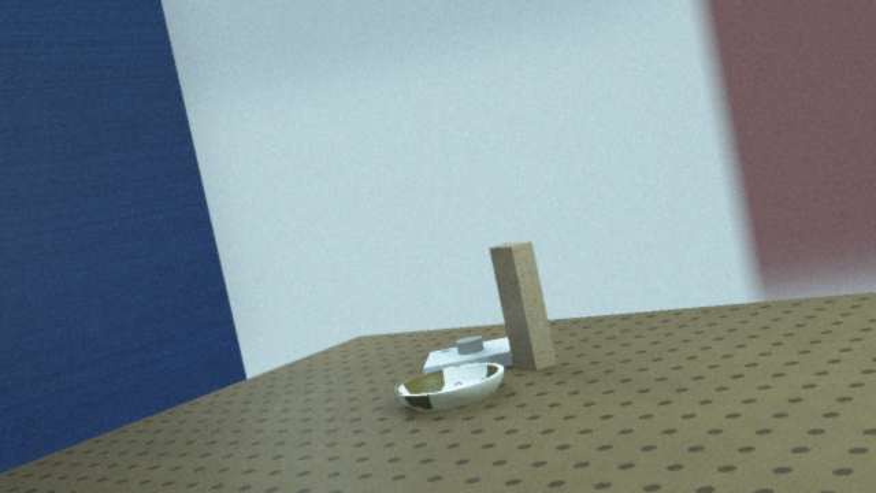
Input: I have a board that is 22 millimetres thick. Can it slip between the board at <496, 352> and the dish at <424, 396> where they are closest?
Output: Yes
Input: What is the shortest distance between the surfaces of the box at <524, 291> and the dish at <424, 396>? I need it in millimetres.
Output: 30
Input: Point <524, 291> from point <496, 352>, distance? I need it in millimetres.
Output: 76
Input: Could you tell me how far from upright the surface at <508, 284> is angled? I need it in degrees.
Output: 0
